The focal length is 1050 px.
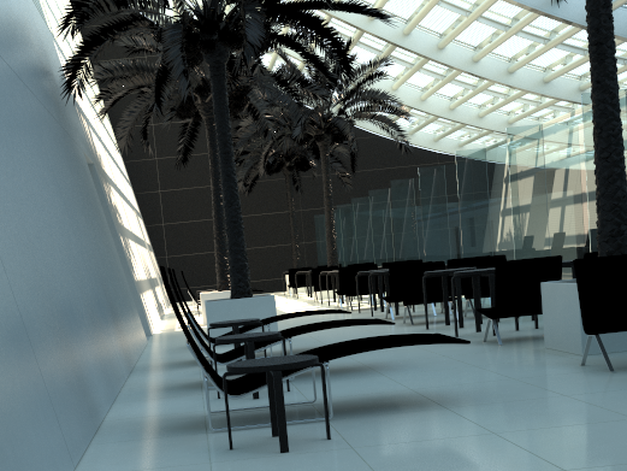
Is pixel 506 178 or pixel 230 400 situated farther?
pixel 506 178

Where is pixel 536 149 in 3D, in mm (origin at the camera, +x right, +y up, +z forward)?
(3100, 1153, 15470)

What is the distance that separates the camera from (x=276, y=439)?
21.3 feet

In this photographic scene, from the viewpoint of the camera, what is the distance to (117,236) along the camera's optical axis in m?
19.1

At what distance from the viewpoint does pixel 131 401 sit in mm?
9150

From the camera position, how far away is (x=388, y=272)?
18319mm

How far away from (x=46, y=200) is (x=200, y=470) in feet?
14.5

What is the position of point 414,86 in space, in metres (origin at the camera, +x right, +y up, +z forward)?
(3.11, 4.59, 34.53)

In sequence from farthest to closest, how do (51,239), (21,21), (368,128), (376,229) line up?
(368,128), (376,229), (21,21), (51,239)

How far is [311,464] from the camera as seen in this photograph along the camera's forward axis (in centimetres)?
557

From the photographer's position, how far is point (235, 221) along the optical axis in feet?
50.8

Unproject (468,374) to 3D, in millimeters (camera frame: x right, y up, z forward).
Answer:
(1315, -1179, 9000)

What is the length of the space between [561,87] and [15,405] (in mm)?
25303

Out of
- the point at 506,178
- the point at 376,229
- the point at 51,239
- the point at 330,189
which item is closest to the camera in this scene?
the point at 51,239

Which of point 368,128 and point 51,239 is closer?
point 51,239

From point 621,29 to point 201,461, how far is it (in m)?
18.6

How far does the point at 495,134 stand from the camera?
3788cm

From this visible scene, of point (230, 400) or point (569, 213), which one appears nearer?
point (230, 400)

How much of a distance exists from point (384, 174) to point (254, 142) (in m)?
13.4

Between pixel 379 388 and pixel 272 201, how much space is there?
32.0 meters

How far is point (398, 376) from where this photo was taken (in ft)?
30.4

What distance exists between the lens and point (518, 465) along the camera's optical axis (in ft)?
16.8

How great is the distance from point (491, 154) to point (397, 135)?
38.0ft
